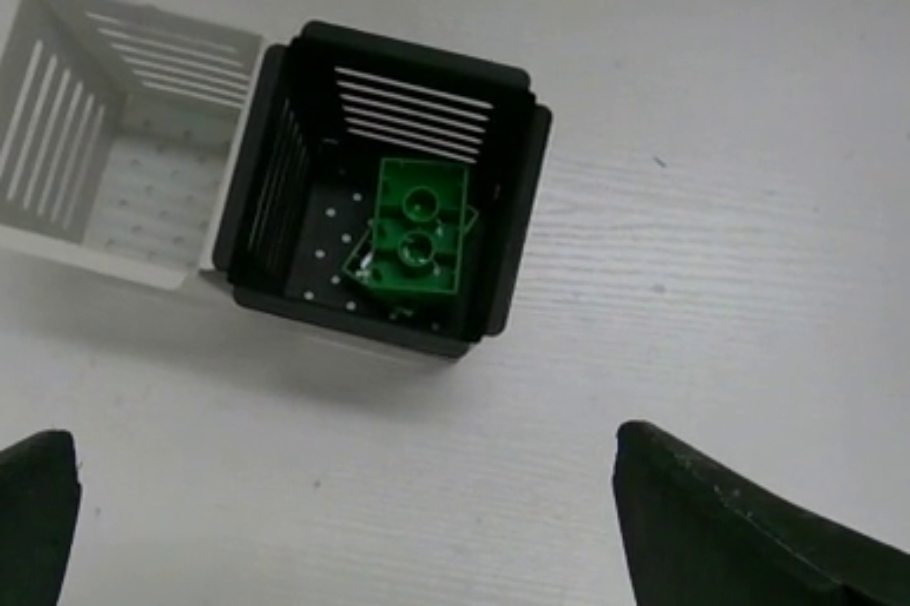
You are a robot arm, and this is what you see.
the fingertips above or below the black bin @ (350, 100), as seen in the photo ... Below.
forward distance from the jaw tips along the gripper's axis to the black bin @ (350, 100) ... 179 mm.
